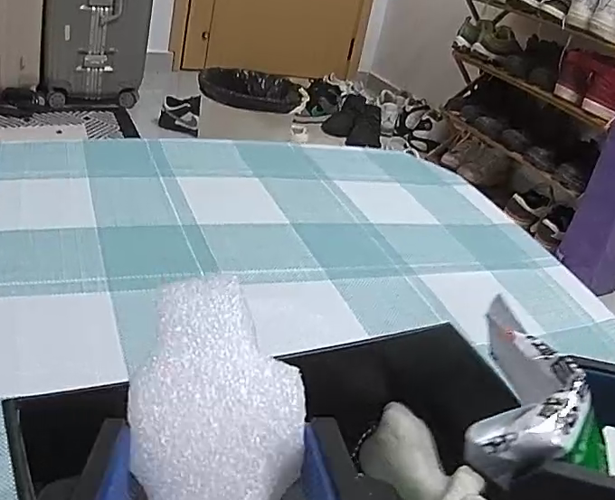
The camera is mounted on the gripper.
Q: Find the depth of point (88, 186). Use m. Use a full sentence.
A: The z-distance from the camera to point (88, 186) is 0.399 m.
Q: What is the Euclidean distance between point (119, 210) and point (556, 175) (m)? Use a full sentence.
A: In the real scene, point (119, 210) and point (556, 175) are separated by 1.374 m, point to point.
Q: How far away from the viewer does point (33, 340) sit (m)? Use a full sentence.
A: The estimated depth of point (33, 340) from the camera is 0.254 m.
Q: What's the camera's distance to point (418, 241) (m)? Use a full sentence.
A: In this image, the depth of point (418, 241) is roughly 0.452 m.
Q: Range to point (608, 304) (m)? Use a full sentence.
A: By my estimate, point (608, 304) is 1.404 m from the camera.
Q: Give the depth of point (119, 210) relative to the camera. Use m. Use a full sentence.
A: Looking through the camera, point (119, 210) is about 0.382 m away.
